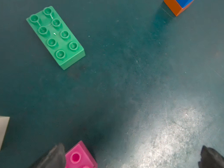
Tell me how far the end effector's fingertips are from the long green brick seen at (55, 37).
0.141 meters

